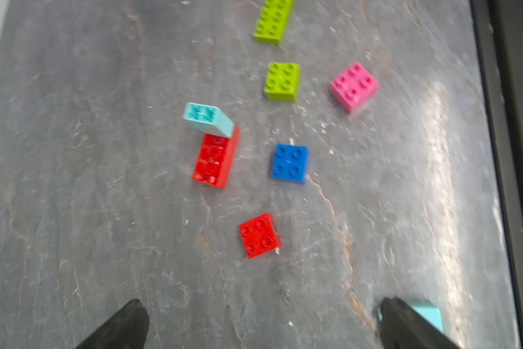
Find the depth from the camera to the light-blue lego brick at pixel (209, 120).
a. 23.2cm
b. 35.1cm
a. 23.2cm

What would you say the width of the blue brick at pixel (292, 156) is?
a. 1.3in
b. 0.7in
a. 1.3in

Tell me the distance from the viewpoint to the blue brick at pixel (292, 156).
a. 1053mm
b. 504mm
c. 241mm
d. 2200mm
c. 241mm

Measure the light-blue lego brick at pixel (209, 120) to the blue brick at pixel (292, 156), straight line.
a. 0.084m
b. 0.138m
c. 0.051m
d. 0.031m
a. 0.084m

